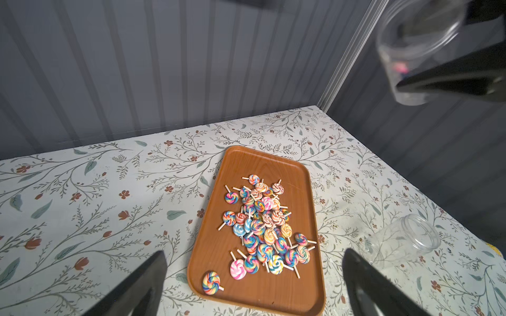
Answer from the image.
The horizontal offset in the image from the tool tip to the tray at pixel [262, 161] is 1.0 inches right.
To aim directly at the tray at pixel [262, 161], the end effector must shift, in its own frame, down.
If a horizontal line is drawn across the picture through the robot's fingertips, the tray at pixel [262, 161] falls above it.
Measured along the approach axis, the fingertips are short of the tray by 13.4 inches.
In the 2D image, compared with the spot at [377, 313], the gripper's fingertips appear higher.
